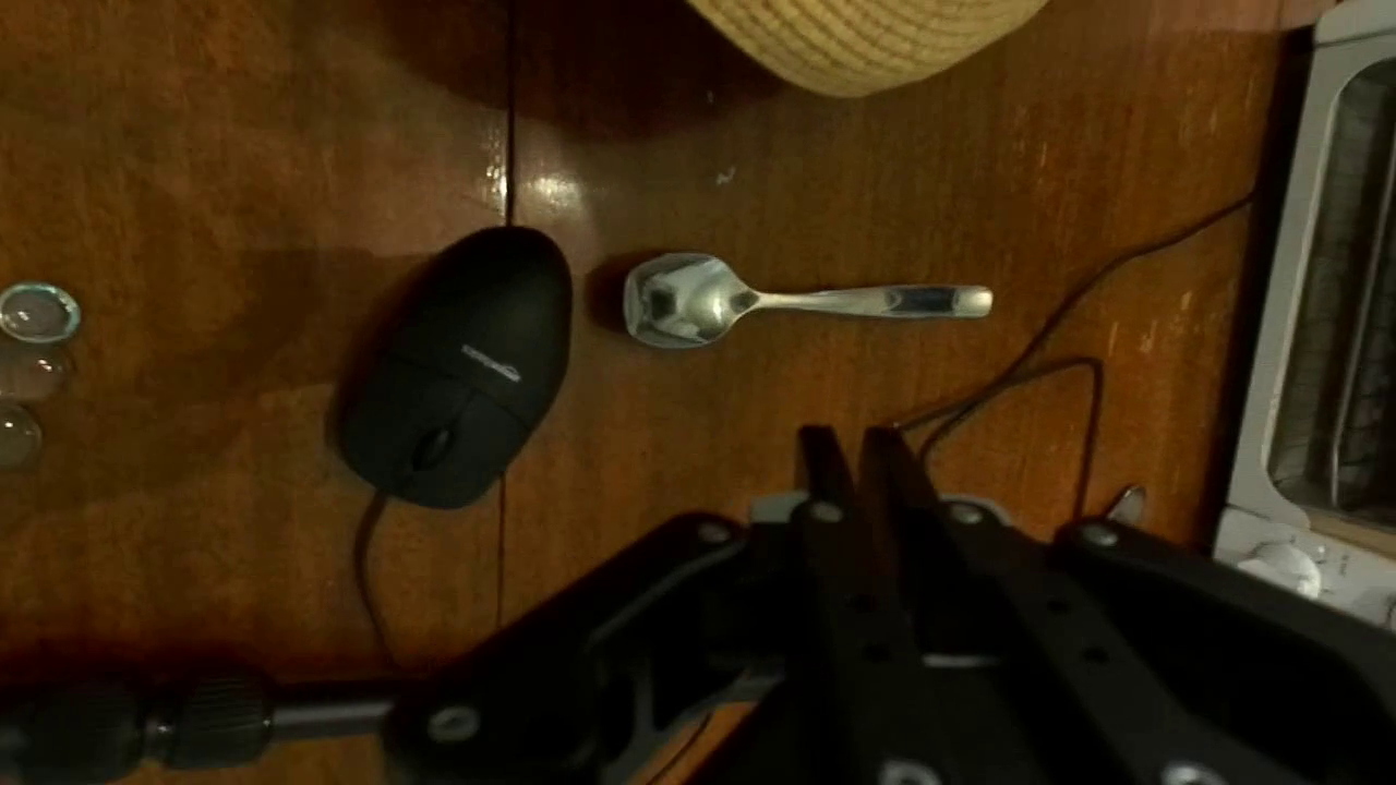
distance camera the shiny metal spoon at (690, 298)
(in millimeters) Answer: 306mm.
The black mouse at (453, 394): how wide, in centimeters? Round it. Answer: 6cm.
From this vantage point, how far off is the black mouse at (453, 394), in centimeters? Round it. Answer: 27cm.
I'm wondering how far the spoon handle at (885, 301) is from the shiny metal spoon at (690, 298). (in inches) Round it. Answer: 4in.
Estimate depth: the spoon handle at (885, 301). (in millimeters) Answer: 366mm.
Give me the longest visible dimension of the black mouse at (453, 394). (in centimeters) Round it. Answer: 11cm.
